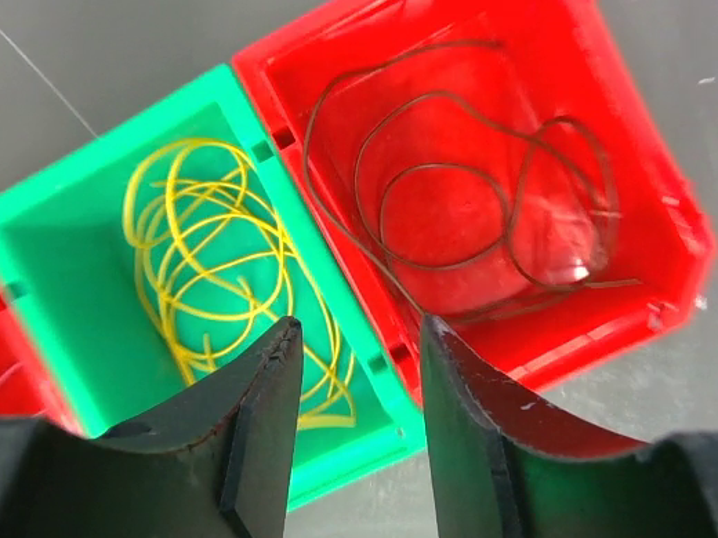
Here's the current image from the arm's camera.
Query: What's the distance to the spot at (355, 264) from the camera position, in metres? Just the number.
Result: 0.20
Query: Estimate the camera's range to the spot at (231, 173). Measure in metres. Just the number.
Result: 0.26
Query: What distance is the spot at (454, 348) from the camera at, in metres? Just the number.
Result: 0.12
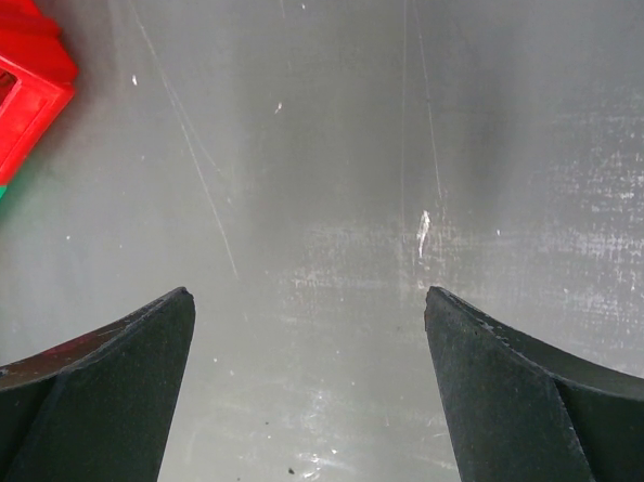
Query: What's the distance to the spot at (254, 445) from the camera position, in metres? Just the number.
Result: 0.34
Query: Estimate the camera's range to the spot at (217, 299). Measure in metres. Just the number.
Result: 0.31
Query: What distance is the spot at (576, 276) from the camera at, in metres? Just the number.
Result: 0.21
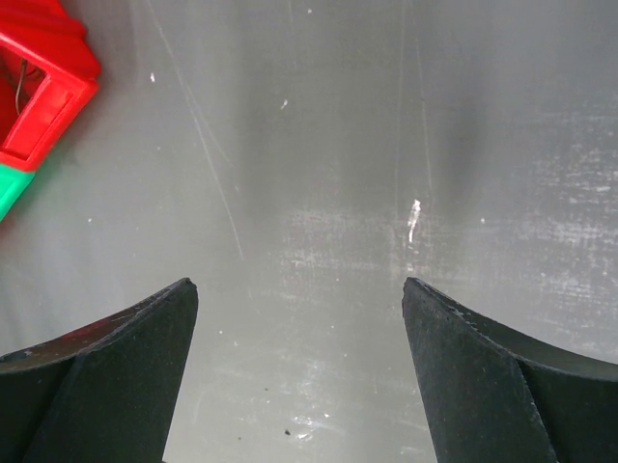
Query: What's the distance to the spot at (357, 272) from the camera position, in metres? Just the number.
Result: 0.25
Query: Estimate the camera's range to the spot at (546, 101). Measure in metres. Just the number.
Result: 0.18
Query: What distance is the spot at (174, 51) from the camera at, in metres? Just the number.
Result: 0.27
